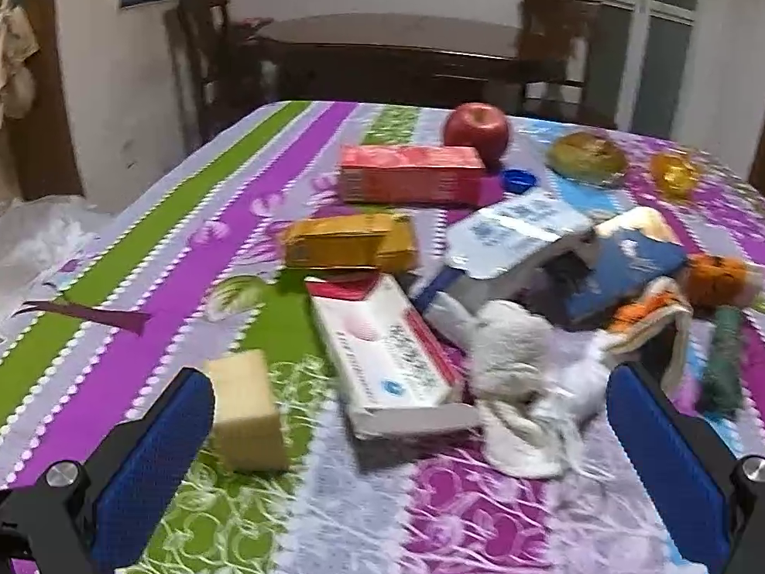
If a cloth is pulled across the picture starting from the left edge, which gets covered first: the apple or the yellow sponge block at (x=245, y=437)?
the yellow sponge block

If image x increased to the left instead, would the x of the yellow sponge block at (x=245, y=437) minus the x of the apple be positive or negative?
positive

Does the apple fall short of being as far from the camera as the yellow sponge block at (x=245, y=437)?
no

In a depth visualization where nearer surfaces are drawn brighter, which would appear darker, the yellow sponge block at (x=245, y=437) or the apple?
the apple

